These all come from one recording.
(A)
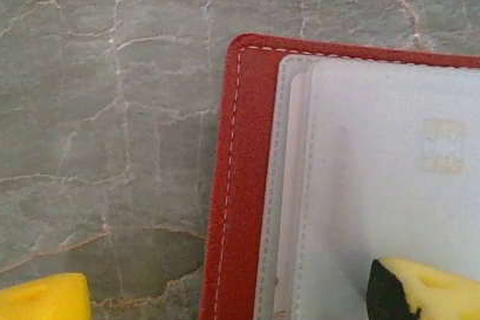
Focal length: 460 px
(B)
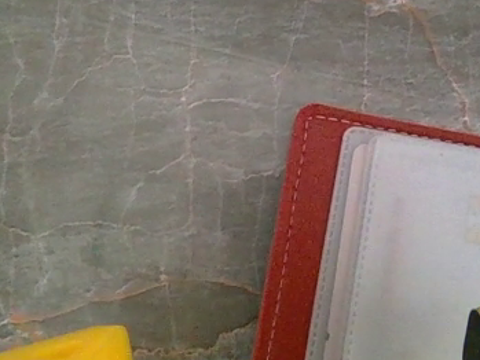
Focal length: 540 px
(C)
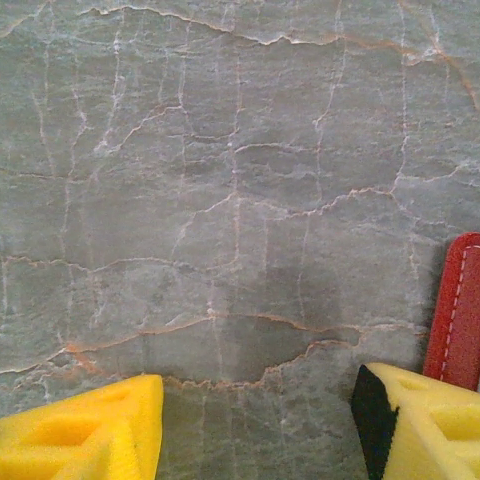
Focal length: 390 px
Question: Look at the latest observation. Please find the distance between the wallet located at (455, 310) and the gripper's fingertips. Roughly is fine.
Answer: 5 cm

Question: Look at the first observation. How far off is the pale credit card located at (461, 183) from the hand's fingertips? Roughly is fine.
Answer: 5 cm

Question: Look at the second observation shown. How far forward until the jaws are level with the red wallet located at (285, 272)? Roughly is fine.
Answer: 3 cm

